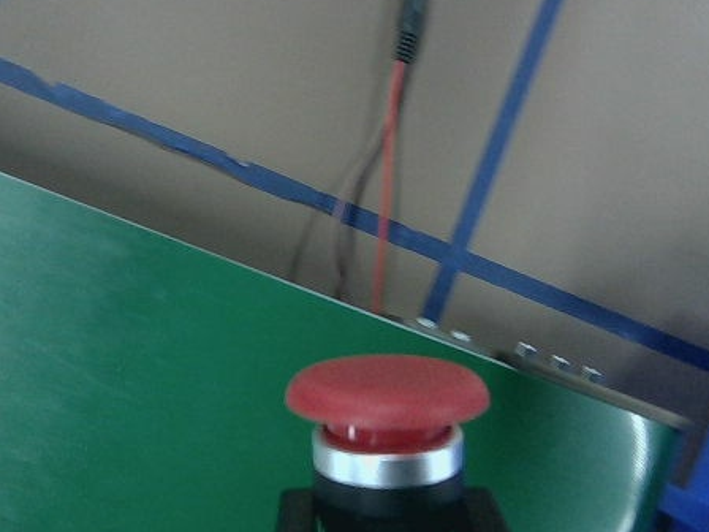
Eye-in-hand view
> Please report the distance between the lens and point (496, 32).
Roughly 35.3 cm from the viewpoint.
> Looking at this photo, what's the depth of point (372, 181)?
Close to 34.2 cm.
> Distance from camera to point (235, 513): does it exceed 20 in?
no
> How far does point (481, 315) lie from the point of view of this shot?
Approximately 35.2 cm.
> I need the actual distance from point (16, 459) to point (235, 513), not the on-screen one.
Looks like 7.7 cm.
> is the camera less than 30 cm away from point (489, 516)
yes
